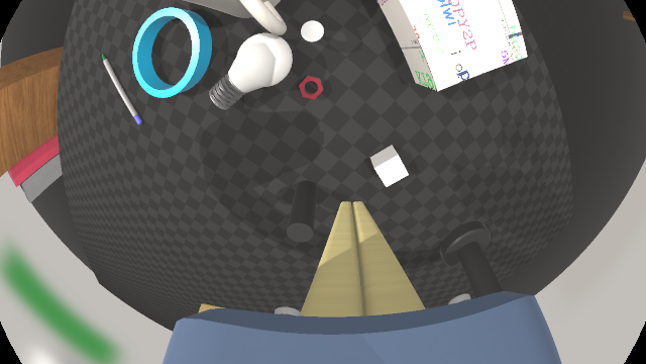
- d(the cylinder at pixel (303, 212), the coin at pixel (312, 30)) (cm): 16.4
- the bulb at pixel (253, 69) depth (from camera) (cm): 14.0
- more remote of the block at pixel (389, 166) and pixel (243, 271): pixel (243, 271)
- range to pixel (198, 192) (cm): 25.9
- the pen at pixel (121, 90) camera distance (cm): 17.4
- depth at the cylinder at pixel (303, 212) (cm): 19.7
- line length the bulb at pixel (253, 69) to the block at pixel (389, 166) (cm): 14.8
